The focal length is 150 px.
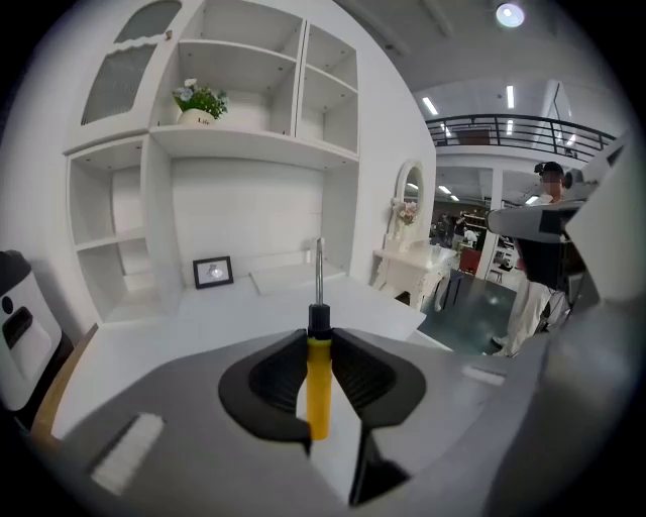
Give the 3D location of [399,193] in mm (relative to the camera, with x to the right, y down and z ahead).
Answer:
(676, -533, 1148)

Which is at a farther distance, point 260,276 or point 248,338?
point 260,276

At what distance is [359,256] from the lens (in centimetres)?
111.1

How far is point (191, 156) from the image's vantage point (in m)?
0.398

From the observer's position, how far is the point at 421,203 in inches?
54.95

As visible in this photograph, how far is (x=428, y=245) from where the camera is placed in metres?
1.500

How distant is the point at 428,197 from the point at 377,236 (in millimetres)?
1232

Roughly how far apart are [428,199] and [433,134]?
3.572 metres

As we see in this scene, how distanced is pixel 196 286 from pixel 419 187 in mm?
1950

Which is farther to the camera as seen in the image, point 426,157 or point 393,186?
point 426,157

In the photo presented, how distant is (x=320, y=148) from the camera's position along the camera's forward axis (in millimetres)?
453

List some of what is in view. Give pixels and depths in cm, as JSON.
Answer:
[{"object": "screwdriver", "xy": [319, 372], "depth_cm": 9.9}]

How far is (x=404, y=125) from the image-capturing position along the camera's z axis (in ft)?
3.423

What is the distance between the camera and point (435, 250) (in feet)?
4.300

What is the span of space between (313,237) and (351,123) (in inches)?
22.84

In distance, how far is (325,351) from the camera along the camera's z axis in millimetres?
101

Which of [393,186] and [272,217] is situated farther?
[393,186]

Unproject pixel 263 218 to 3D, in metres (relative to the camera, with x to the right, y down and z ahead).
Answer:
(-0.246, -0.169, 0.650)
